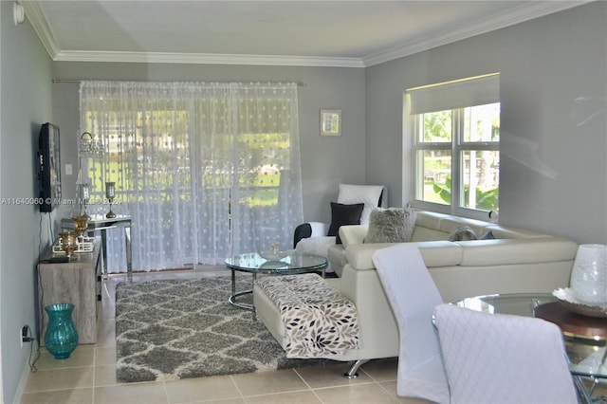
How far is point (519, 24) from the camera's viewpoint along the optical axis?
5004 mm

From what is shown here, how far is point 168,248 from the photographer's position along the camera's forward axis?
7227 millimetres

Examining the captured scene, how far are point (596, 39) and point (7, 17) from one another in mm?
3679

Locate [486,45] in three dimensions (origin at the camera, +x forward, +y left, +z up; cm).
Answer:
(541, -156, 134)

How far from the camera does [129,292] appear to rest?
6031 millimetres

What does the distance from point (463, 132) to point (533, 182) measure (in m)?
1.28

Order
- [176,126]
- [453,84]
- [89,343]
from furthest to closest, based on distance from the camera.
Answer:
[176,126], [453,84], [89,343]

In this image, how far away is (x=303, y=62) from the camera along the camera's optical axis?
24.6ft

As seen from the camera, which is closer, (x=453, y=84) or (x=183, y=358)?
(x=183, y=358)

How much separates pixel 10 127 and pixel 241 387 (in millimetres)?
2006

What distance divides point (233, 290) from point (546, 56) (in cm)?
315

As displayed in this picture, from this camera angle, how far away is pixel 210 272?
707 centimetres

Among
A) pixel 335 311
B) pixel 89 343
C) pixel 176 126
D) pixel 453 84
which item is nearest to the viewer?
pixel 335 311

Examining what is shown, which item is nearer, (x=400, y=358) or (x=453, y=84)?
(x=400, y=358)

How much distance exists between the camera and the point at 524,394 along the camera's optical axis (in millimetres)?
1943

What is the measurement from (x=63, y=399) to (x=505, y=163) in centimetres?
372

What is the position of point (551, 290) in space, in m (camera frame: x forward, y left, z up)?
(4.07, -1.59, -0.57)

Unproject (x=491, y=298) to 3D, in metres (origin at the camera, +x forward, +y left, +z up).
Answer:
(3.02, -0.90, -0.46)

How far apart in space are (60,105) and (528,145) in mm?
4810

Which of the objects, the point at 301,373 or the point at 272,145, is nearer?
the point at 301,373

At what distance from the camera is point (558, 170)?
4648 mm

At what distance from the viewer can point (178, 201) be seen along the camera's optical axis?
719cm

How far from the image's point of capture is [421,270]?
3.08 metres
